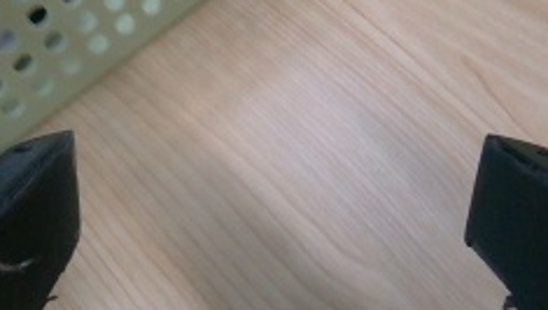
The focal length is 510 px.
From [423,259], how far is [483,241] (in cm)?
9.8

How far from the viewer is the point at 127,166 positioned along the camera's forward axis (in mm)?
212

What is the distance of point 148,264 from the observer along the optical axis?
19.3 cm

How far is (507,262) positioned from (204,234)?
0.420 ft

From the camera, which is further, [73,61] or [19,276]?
[73,61]

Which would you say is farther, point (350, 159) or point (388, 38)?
point (388, 38)

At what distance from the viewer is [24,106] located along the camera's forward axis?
0.21 m

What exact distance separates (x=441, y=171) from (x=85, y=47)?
0.15 meters

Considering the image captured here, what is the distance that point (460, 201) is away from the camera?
0.20m

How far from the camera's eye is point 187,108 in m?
0.22

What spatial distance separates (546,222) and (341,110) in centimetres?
14.3

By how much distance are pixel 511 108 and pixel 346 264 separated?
0.309ft

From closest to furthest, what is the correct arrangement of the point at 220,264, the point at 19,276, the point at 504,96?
the point at 19,276 → the point at 220,264 → the point at 504,96

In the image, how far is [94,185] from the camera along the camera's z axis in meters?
0.21

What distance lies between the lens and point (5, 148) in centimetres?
21.4

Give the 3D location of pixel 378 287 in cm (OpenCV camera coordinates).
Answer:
(3.7, 4.7, 18.6)

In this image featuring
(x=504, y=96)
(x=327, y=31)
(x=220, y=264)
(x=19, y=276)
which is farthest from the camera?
(x=327, y=31)

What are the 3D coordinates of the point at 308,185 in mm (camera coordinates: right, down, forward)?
(13, 12, 204)

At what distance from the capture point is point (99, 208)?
0.20 meters

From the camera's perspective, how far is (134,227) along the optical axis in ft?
0.66

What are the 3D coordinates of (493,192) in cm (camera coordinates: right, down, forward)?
(3.7, 0.6, 9.1)

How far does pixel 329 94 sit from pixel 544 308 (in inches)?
5.93

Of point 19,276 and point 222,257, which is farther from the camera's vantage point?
point 222,257
